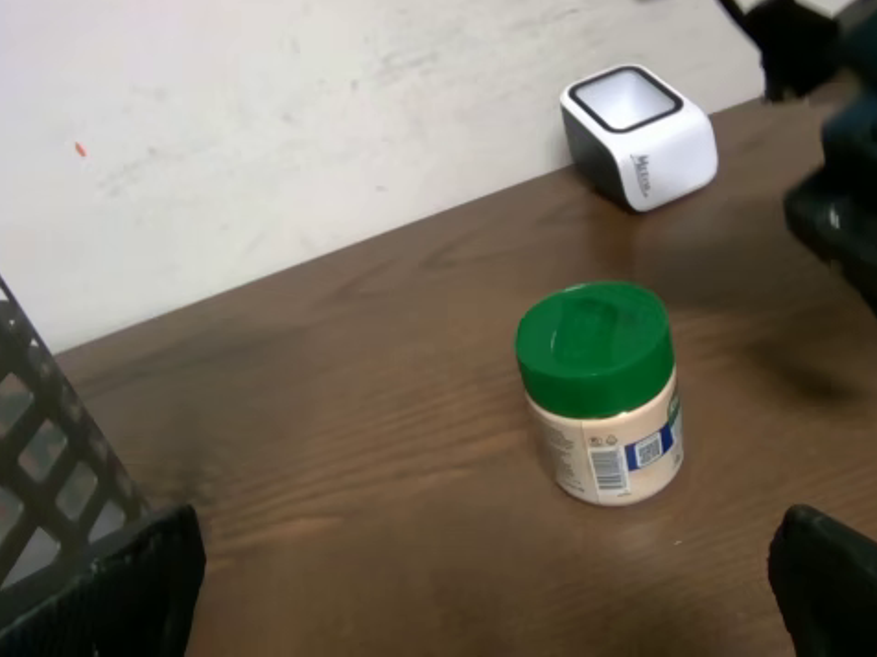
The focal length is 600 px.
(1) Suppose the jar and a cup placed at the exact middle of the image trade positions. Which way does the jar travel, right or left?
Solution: Left.
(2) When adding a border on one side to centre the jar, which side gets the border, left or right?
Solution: Right.
